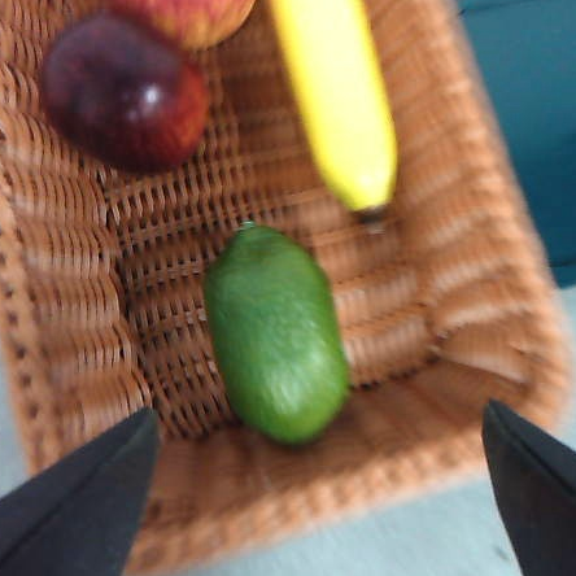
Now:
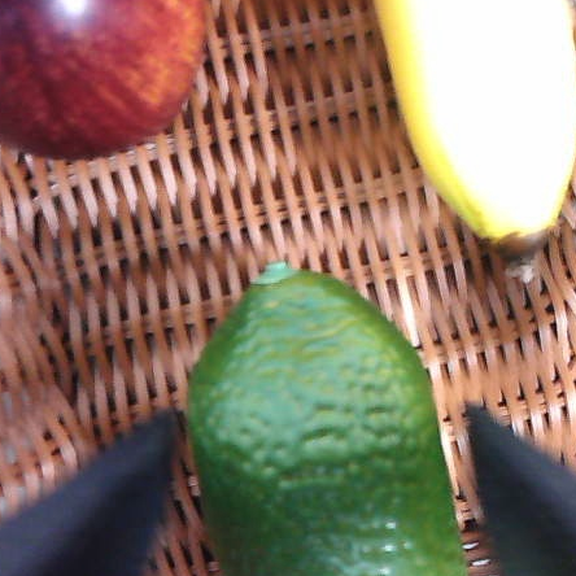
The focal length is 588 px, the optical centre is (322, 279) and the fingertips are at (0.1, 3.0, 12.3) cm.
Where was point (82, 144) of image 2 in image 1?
[151, 162]
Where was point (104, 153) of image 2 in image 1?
[154, 173]
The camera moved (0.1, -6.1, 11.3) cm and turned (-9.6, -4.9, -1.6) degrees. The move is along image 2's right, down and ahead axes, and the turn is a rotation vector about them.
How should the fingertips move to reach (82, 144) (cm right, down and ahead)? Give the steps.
In image 1: (151, 162)
Lens distortion: small
Corrected for the turn = (151, 162) rotated by (9.6, 4.9, 1.6) degrees = (202, 54)
Shift in x = 202 − 82 = 120 px
Pixels from centre = 202 − 322 = -120 px
Depth = (focal length × move right − pixels from centre × move ahead) ÷ shift = (588 × 0.1 − (-120) × 11.3) ÷ 120 = (58.8 − (-1356)) ÷ 120 = 1414.8 ÷ 120 = 11.8 cm
Right of the camera = (x − centre x) × depth ÷ focal length = (82 − 322) × 11.8 ÷ 588 = -4.8 cm
Down from the camera = (y − centre y) × depth ÷ focal length = (144 − 279) × 11.8 ÷ 588 = -2.7 cm
Offset = (right, down, depth) − fingertips = (-4.8, -2.7, 11.8) − (0.1, 3.0, 12.3) = (-4.9, -5.7, -0.5) cm
Between the fingers? no
